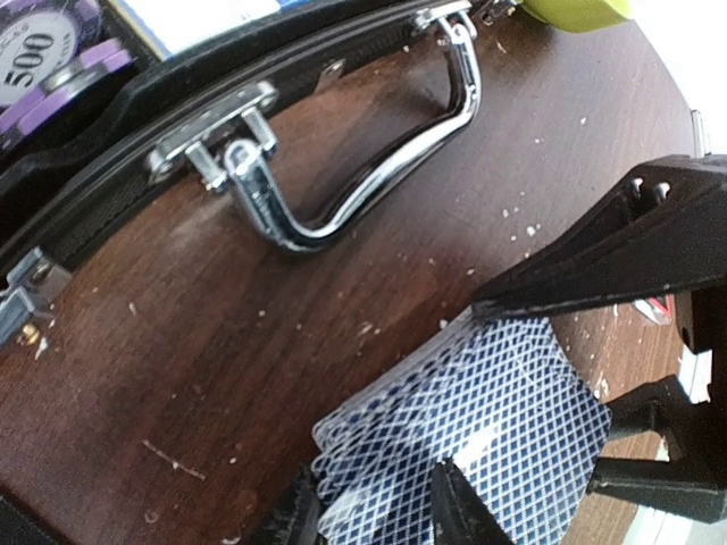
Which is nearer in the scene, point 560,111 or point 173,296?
point 173,296

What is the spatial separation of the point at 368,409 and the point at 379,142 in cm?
8.3

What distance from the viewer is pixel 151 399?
0.264 feet

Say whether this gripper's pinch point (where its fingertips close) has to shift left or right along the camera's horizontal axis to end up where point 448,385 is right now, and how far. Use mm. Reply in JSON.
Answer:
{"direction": "right", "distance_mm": 19}

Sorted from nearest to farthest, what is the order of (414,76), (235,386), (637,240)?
(637,240) → (235,386) → (414,76)

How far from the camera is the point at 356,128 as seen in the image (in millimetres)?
118

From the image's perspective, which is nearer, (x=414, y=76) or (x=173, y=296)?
(x=173, y=296)

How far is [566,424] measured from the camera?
10.6 centimetres

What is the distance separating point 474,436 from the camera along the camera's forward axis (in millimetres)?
97

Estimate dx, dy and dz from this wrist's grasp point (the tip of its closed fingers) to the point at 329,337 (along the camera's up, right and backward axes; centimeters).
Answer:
(3.7, -1.3, -1.1)

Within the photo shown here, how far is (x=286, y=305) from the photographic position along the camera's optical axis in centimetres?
10.0

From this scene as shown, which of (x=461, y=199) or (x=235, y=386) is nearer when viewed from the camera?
(x=235, y=386)

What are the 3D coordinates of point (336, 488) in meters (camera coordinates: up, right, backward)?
(-0.051, -0.009, -0.086)

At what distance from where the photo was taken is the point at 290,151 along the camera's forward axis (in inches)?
4.19

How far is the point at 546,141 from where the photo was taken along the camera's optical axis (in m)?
0.166

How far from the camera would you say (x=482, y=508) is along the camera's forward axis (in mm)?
67

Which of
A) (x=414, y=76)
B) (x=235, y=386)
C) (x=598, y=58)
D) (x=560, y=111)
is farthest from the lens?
(x=598, y=58)

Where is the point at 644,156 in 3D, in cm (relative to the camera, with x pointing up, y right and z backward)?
(9.8, 20.8, -23.3)

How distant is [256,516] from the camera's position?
87 millimetres

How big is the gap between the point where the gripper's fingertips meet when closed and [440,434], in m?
0.021

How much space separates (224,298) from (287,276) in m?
0.018

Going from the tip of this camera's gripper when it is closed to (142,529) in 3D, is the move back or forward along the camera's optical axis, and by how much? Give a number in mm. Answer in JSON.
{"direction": "back", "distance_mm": 21}

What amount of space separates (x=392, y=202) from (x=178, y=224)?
65 millimetres

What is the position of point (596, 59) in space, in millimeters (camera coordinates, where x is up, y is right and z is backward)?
(173, 172, -226)

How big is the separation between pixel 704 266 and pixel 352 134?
10.5 cm

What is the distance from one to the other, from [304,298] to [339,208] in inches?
1.02

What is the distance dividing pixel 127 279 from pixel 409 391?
7.9 cm
